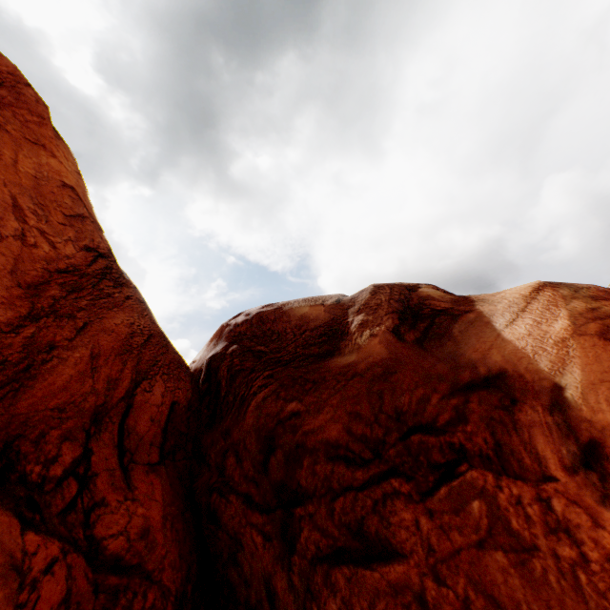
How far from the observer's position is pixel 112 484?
6.82m

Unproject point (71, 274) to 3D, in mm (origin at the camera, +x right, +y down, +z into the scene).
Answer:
(-6365, -843, 8297)

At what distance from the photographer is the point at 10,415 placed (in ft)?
18.1

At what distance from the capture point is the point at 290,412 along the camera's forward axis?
9164mm

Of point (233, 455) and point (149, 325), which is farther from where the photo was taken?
point (149, 325)

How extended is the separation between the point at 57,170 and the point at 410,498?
41.3ft

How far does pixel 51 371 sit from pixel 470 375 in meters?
9.91

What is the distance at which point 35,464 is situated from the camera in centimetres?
539

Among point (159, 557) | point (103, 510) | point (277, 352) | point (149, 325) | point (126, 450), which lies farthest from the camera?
point (277, 352)

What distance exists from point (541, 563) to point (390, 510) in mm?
2575

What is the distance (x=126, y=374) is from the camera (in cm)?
854

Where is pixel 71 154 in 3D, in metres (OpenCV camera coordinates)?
(-7.32, -4.72, 9.59)

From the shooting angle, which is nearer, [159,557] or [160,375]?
[159,557]

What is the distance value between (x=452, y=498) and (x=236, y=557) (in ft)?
20.4

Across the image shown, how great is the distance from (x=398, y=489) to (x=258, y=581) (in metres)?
4.77

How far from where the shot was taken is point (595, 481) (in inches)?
210

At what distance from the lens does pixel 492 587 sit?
17.5 feet

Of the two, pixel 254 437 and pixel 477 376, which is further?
pixel 254 437

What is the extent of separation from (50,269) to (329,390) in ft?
26.7

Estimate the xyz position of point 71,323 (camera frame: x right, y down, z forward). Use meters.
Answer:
(-5.92, 0.47, 7.71)

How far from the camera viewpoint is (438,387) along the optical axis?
7922 millimetres

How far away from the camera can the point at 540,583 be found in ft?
16.6

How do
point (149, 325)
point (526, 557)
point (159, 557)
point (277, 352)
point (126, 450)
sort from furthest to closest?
1. point (277, 352)
2. point (149, 325)
3. point (126, 450)
4. point (159, 557)
5. point (526, 557)
